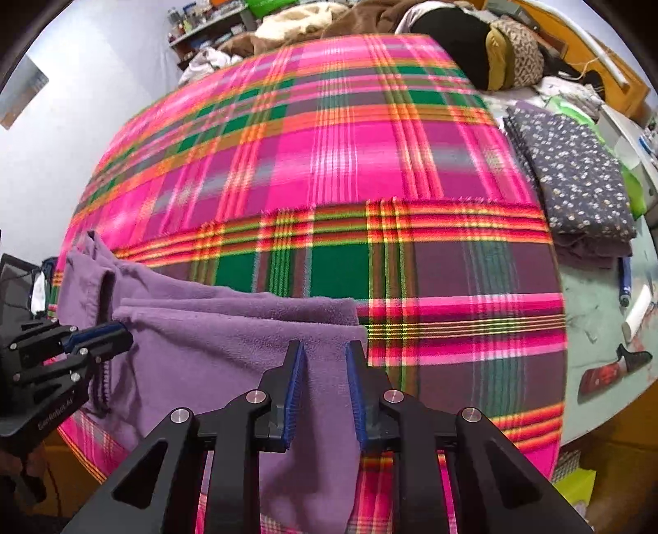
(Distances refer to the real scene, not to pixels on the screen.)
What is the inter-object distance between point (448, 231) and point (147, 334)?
0.23m

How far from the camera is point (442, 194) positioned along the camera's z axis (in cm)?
16.3

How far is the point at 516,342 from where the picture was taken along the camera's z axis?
123 millimetres

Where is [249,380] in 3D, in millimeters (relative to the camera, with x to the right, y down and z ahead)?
(-44, 55, 129)

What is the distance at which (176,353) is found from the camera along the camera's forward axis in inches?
5.64

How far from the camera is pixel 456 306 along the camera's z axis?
139mm

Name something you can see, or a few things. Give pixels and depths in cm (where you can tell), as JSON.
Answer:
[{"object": "cluttered shelf", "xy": [206, 24]}, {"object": "pale wall", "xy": [82, 102]}, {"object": "pink plaid blanket", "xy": [370, 172], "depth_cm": 18.1}, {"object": "folded dotted dark cloth", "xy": [571, 176]}]

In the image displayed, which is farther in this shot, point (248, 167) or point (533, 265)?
point (248, 167)

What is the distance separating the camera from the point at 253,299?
0.465ft

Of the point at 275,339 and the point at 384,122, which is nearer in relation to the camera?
the point at 275,339

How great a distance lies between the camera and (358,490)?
11.7cm

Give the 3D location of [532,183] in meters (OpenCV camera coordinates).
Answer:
(0.171, -0.083, 0.150)

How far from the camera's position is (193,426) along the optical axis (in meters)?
0.06

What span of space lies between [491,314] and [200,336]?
17.8 centimetres

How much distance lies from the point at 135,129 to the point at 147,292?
485 millimetres

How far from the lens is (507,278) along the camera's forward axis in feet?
0.44

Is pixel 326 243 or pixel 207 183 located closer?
pixel 326 243

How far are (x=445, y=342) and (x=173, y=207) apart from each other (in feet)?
0.89
